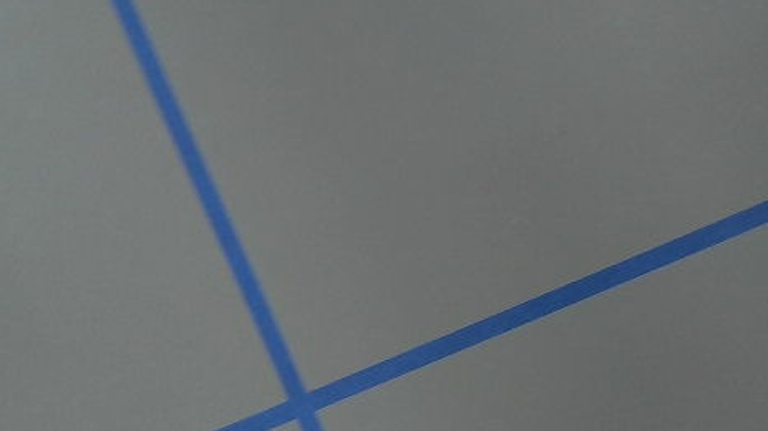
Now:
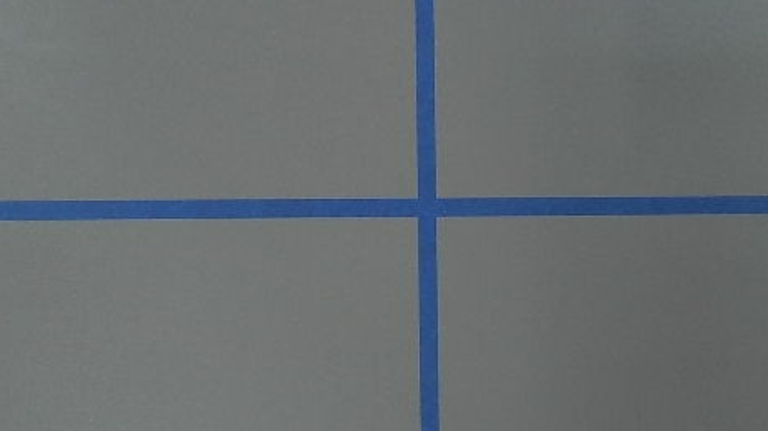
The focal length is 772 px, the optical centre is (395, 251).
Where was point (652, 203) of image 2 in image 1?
[531, 306]
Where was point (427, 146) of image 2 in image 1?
[276, 345]
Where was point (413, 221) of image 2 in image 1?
[294, 424]
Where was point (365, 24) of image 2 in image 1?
[166, 249]
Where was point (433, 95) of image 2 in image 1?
[262, 291]
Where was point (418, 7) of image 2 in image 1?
[211, 210]
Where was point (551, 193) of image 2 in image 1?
[421, 339]
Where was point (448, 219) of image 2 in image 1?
[329, 408]
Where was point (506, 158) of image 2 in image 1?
[361, 323]
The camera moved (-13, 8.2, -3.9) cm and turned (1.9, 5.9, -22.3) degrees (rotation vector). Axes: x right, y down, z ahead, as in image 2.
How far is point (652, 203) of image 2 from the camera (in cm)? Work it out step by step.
Match in image 1: (531, 306)
Lens distortion: small
Without the rotation = (531, 306) rotated by (-1.9, -5.9, 22.3) degrees = (417, 362)
Parallax in x = 417 - 652 = -235 px
Pixels from centre = 417 - 395 = 22 px
Depth = (focal length · move right - pixels from centre · move ahead) / parallax = (772 · (-13) - 22 · (-3.9)) / (-235) = (-10036 - (-85.8)) / (-235) = -9950.2 / (-235) = 42.3 cm
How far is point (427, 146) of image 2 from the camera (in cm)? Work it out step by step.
Match in image 1: (276, 345)
Lens distortion: small
Without the rotation = (276, 345) rotated by (-1.9, -5.9, 22.3) degrees = (162, 304)
Parallax in x = 162 - 427 = -265 px
Pixels from centre = 162 - 395 = -233 px
Depth = (focal length · move right - pixels from centre · move ahead) / parallax = (772 · (-13) - (-233) · (-3.9)) / (-265) = (-10036 - 908.7) / (-265) = -10944.7 / (-265) = 41.3 cm
